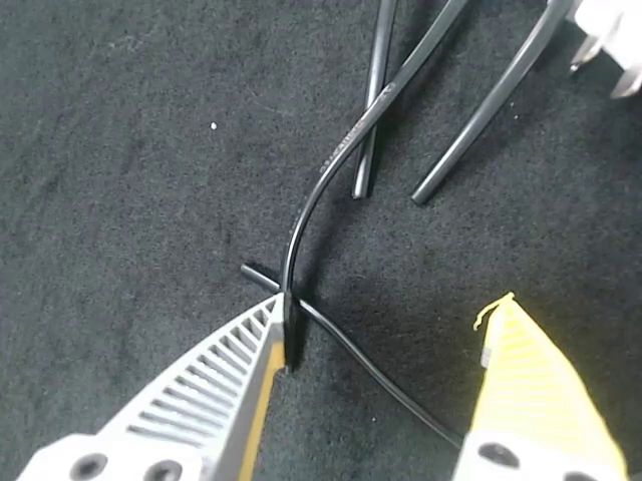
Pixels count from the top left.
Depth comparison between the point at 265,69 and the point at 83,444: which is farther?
The point at 265,69.
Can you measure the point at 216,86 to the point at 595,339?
13.9 centimeters.
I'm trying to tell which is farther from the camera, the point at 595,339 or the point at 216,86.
The point at 216,86.
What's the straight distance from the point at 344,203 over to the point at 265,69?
5.4 centimeters.
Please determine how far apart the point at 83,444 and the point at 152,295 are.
8.3 centimeters.
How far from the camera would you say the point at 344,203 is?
14.3 centimeters.
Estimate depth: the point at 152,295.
15.7 centimeters.
